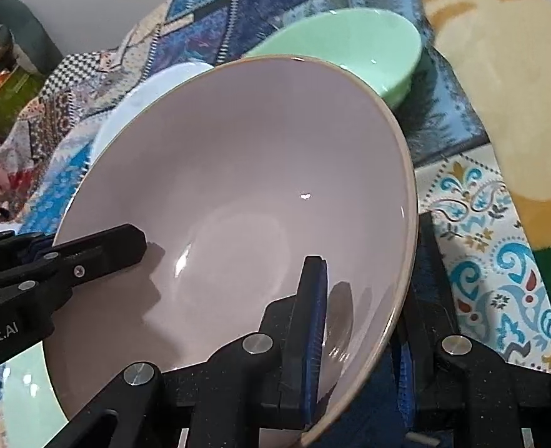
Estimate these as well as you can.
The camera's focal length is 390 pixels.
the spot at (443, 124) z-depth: 22 cm.
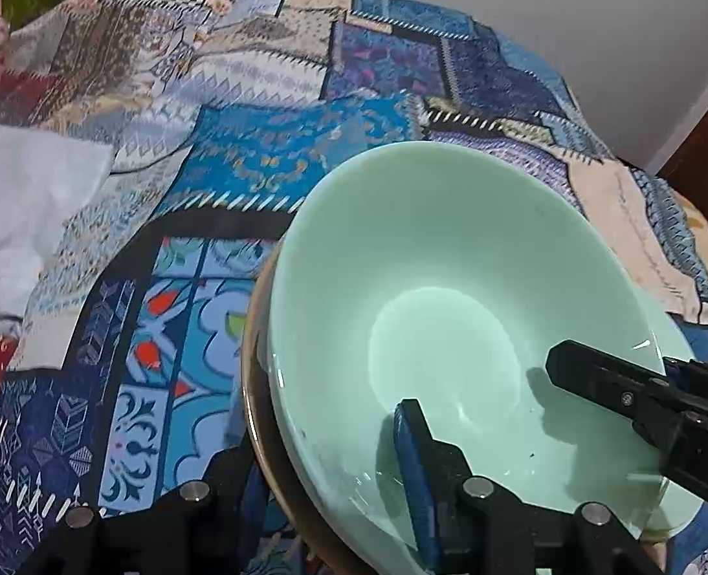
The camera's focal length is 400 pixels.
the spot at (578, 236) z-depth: 14 cm.
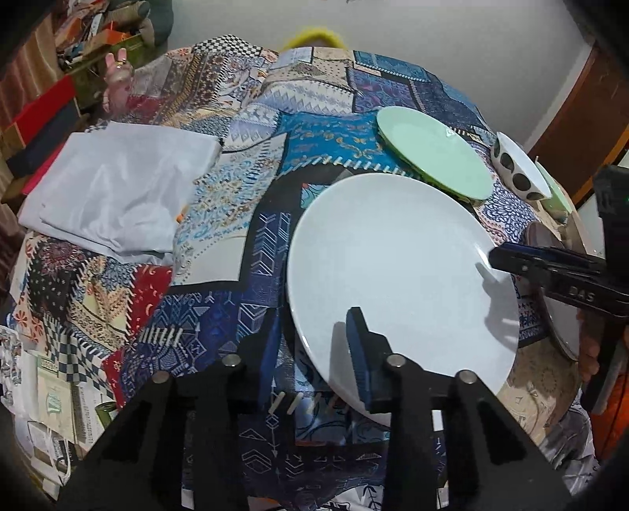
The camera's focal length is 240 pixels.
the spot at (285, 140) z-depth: 30 cm.
